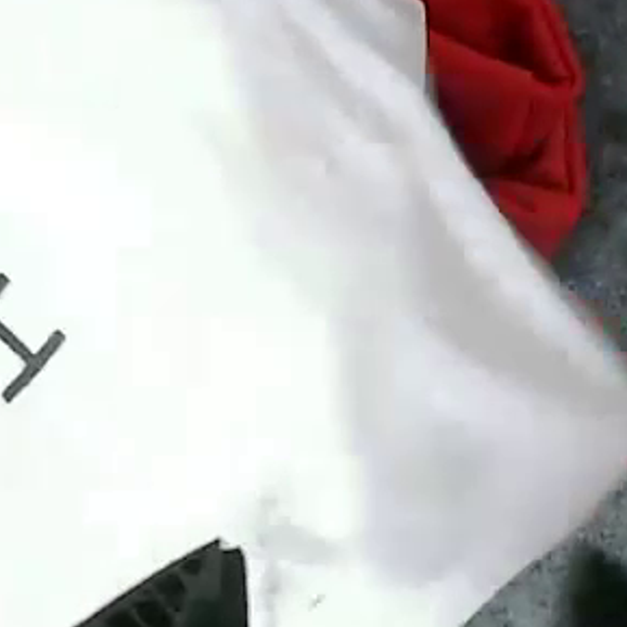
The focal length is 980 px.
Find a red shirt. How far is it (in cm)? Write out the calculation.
Location: (510, 66)
Opposite edges: (438, 100), (566, 27)
Apparent size = √((566 - 438)² + (100 - 27)²) = 147 px
True size ≈ 2.3 cm
Depth = focal length × true size / apparent size = 980 × 2.3 / 147 = 15.3 cm
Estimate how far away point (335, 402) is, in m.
0.173
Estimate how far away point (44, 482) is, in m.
0.194
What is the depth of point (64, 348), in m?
0.183
